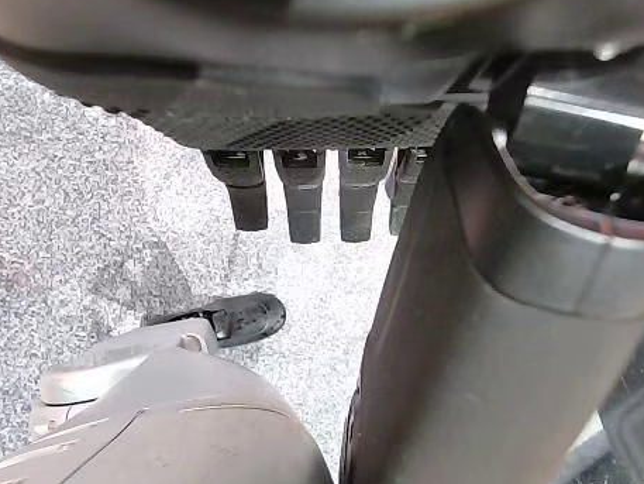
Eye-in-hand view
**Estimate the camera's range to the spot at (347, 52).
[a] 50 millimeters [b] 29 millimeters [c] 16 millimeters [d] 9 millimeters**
[a]

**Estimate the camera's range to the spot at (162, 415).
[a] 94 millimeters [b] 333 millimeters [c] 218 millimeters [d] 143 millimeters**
[a]

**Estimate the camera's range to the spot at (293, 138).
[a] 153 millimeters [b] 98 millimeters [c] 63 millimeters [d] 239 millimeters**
[b]

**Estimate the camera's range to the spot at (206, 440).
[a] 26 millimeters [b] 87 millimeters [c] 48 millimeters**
[b]

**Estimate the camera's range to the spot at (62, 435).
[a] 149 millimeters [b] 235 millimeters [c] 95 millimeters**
[c]

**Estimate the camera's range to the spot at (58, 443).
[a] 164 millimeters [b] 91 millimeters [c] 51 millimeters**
[b]

